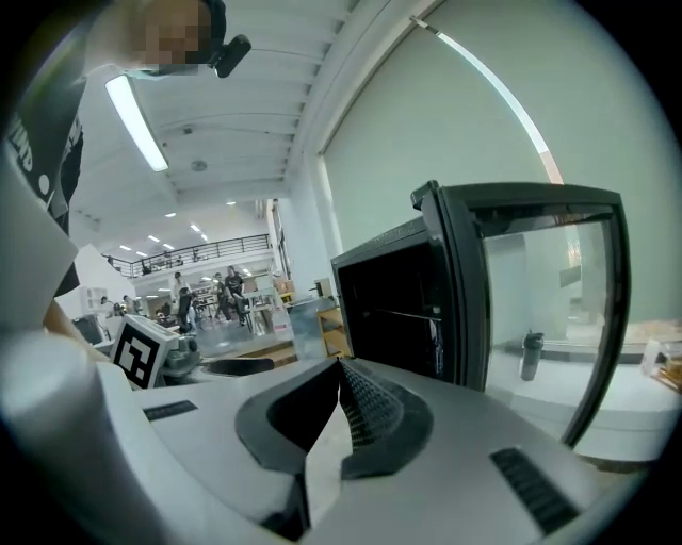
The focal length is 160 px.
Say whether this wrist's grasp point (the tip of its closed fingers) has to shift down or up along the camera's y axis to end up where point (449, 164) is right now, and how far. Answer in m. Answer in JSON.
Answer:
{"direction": "up", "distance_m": 0.665}

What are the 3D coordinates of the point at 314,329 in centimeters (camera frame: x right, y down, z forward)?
(-27.1, 57.4, 161.9)

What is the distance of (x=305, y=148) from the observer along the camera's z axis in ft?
5.949

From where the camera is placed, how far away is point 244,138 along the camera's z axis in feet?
5.044

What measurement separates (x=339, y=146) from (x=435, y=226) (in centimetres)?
198.4

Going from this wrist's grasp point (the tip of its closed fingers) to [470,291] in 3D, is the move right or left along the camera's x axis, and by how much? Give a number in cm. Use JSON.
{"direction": "right", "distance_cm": 10.0}

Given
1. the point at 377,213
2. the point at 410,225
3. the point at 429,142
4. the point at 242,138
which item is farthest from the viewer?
the point at 242,138

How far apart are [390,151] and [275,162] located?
2.064 metres

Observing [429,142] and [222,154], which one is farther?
[222,154]

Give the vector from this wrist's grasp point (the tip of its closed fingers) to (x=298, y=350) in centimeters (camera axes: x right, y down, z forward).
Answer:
(-42.9, 74.0, 144.8)

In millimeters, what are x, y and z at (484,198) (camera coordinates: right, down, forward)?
(108, -58, 91)

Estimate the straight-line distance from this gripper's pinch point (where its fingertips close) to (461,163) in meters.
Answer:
1.049

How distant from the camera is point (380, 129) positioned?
100.5cm

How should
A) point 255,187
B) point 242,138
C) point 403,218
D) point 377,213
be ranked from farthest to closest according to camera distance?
point 255,187, point 242,138, point 377,213, point 403,218

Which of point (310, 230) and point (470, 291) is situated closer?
point (470, 291)

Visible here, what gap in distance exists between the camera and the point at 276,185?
8.790 feet

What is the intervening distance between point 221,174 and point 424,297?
3.141m

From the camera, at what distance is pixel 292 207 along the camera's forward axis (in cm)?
268.6

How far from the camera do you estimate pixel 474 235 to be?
9.6 centimetres

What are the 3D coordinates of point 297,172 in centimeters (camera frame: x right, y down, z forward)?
(-65.6, -154.7, 217.5)

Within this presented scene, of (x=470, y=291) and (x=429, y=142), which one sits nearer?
(x=470, y=291)

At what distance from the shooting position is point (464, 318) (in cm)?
10.3

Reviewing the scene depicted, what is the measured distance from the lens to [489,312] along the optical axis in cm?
10.2

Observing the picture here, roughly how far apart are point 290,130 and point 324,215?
1310 mm

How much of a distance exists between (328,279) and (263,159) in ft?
6.983

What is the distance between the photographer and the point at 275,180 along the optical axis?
2.653 m

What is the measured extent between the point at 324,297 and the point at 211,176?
2635mm
